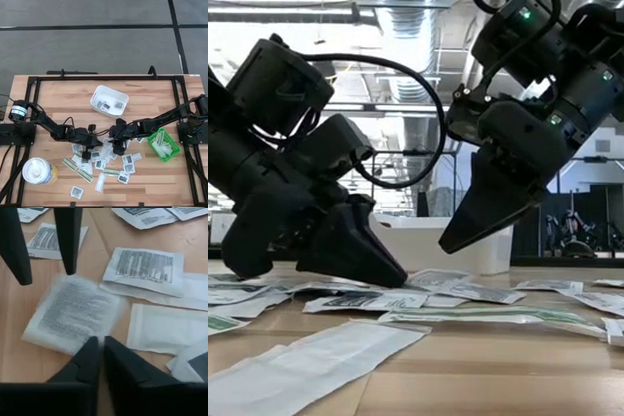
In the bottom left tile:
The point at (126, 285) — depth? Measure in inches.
5.4in from the camera.
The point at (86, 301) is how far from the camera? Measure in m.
About 0.131m.
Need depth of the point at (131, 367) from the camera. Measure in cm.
That's 6.9cm.
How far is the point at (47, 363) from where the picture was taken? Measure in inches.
It's roughly 4.2in from the lens.
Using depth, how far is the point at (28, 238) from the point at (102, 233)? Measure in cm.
Around 7.4cm, point to point.
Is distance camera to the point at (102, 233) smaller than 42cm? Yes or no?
yes
